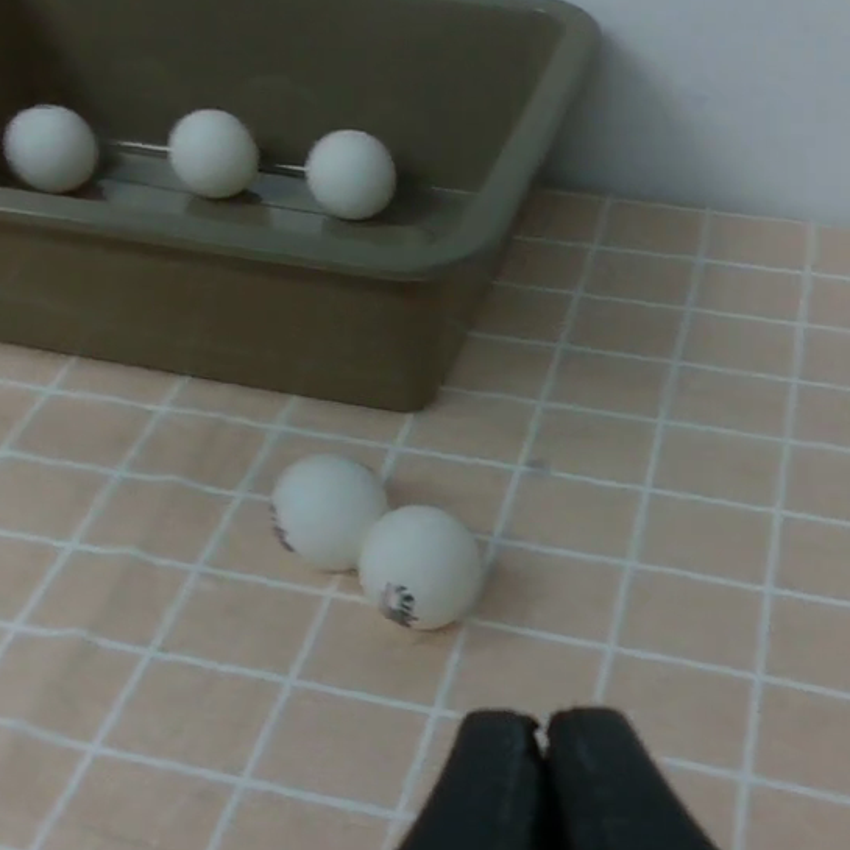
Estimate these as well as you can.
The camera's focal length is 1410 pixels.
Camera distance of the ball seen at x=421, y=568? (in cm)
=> 44.6 cm.
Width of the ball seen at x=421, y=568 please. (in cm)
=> 4.0 cm.
